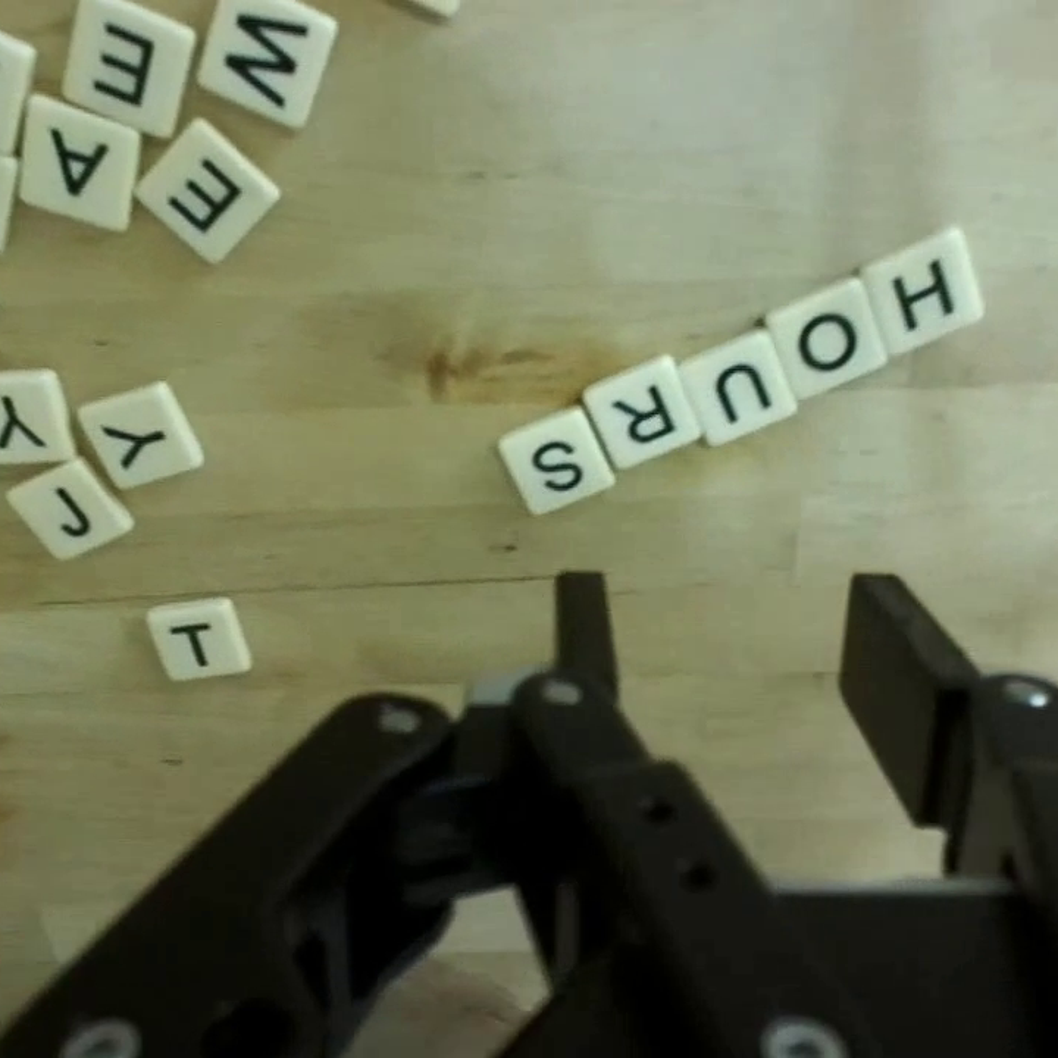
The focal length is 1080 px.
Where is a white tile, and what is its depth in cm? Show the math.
Location: (207, 193)
Opposite edges: (172, 229), (241, 154)
Size in pixels = sqrt((241 - 172)**2 + (229 - 154)**2) = 102 px
Actual size ~ 1.9 cm
Depth = focal length * actual size / size in pixels = 1080 * 1.9 / 102 = 20.1 cm
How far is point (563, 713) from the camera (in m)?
0.122
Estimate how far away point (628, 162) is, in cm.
19.1
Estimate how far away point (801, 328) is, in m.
0.204
